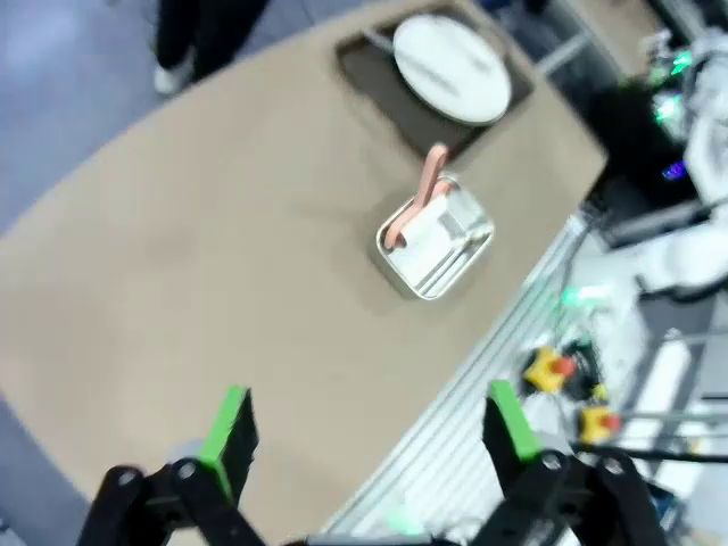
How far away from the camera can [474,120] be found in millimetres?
696

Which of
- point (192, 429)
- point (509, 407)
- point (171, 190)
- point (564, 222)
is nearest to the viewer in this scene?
point (509, 407)

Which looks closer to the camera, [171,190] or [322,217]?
[171,190]

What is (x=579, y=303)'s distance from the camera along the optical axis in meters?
0.91

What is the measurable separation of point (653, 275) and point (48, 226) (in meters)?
1.09

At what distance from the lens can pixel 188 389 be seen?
18.81 inches

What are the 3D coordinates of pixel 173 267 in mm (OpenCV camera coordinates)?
(-245, -15, 496)

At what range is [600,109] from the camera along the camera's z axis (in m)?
1.60

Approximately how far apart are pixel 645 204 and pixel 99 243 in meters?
2.82

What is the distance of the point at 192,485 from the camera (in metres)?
0.09

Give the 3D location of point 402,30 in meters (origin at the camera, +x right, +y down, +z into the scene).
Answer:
(0.074, -0.475, 0.688)

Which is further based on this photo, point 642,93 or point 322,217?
point 642,93

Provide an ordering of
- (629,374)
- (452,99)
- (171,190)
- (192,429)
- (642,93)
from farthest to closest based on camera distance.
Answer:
(642,93) → (629,374) → (452,99) → (171,190) → (192,429)

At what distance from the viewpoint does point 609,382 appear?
0.93 metres

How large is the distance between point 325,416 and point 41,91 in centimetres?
163.2

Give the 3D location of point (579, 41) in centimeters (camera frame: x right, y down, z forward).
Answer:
(96.8, -106.4, 145.6)

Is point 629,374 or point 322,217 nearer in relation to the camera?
point 322,217

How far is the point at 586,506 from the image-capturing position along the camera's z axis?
9.1 centimetres

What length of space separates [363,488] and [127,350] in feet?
1.53

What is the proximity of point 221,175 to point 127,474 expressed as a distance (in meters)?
0.51

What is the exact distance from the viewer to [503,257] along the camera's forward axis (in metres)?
0.68

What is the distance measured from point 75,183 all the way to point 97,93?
114.0cm

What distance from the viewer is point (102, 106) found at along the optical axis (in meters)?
1.23
